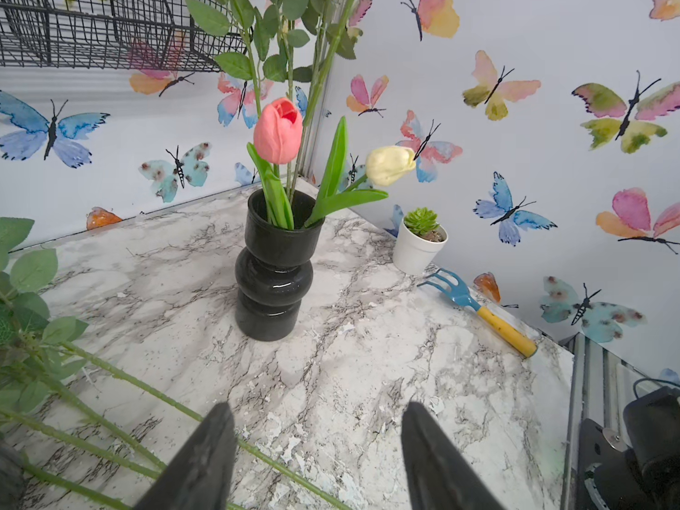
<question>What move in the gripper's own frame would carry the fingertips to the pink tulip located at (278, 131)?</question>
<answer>Left: 2.3 cm, up: 5.4 cm and forward: 15.4 cm.</answer>
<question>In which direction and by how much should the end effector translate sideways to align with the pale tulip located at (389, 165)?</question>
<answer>Right: 6.5 cm.</answer>
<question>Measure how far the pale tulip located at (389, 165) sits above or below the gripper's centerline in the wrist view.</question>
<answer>Up: 2.1 cm.</answer>
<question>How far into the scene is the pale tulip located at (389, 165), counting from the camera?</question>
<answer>26.3 cm.</answer>
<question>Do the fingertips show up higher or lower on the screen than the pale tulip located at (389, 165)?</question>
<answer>Lower.</answer>
